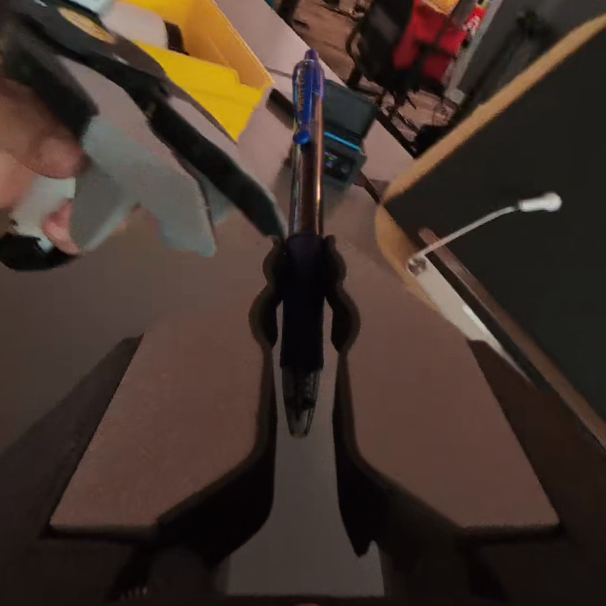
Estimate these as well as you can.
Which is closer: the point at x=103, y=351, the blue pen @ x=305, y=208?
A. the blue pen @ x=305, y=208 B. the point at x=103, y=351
A.
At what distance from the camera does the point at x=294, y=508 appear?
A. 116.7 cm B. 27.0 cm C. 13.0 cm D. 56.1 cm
B.
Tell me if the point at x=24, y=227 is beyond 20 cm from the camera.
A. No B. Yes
B.
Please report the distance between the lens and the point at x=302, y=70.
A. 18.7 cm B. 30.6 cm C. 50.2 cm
A.
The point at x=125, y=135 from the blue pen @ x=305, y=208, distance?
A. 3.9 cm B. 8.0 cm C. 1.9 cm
B.
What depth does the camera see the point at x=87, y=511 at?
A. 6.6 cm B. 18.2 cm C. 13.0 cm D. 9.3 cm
A.
